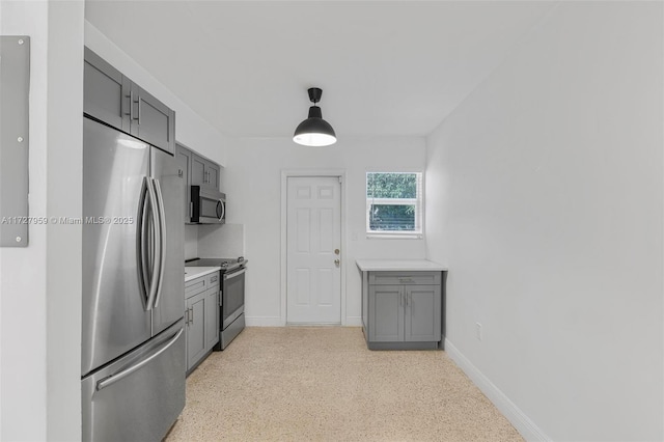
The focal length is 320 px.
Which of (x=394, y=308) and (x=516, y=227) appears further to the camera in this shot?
(x=394, y=308)

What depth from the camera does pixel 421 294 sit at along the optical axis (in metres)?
3.51

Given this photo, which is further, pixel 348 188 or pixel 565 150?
pixel 348 188

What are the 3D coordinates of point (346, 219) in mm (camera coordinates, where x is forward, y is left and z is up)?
(4336, -189, 21)

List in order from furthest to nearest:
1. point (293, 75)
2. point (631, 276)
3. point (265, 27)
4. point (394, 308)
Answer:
1. point (394, 308)
2. point (293, 75)
3. point (265, 27)
4. point (631, 276)

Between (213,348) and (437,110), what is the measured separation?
3488 mm

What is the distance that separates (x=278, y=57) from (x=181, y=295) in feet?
5.87

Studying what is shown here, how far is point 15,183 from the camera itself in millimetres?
979

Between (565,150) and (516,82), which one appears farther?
(516,82)

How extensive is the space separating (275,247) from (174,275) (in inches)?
92.4

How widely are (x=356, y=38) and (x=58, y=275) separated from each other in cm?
199

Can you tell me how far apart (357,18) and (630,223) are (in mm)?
1683

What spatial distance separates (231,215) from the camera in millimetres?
4375

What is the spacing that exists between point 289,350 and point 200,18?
10.2 feet

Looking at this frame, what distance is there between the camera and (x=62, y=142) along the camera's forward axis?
1.05 metres

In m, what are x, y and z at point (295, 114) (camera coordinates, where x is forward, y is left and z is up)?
(3.47, 0.40, 1.15)

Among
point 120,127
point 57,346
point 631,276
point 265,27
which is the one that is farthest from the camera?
point 265,27

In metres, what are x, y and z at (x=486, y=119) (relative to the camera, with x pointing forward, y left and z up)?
(2.60, -1.25, 0.82)

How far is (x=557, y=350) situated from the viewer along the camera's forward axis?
174cm

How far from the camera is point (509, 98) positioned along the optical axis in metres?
2.22

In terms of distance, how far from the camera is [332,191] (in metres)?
4.39

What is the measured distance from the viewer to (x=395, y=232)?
14.4 feet

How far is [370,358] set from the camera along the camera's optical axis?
3.30 m
